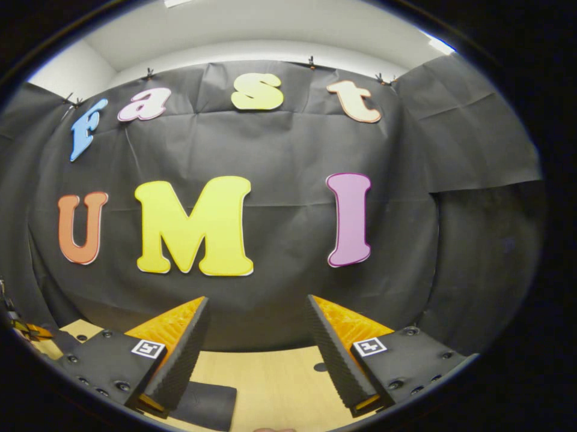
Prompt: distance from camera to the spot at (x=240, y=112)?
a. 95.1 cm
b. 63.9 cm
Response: b

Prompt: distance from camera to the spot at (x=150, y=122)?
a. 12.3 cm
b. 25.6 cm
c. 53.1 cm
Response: c

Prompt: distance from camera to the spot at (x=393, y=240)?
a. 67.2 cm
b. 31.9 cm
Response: a

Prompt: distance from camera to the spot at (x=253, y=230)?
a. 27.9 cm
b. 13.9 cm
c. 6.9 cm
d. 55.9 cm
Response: d

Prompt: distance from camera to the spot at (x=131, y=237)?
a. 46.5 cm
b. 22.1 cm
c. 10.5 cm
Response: a

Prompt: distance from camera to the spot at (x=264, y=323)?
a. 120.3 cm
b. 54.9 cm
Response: b

